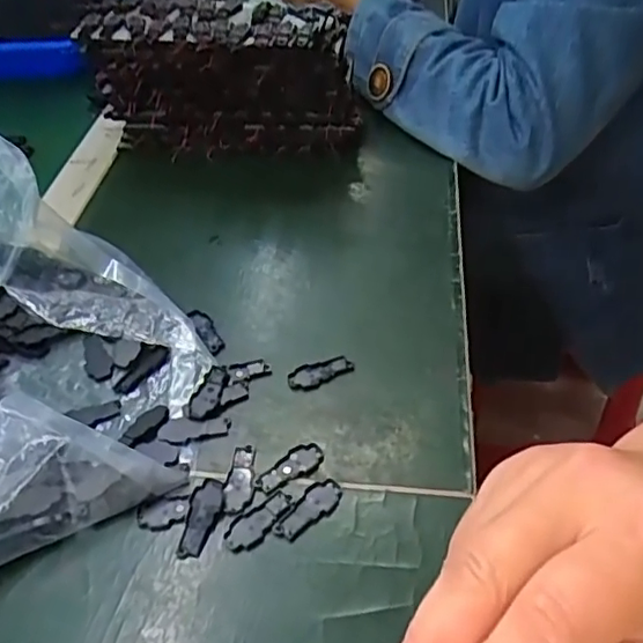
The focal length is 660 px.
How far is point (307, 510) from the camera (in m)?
0.33
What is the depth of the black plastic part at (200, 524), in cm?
33.1
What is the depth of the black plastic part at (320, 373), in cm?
39.5
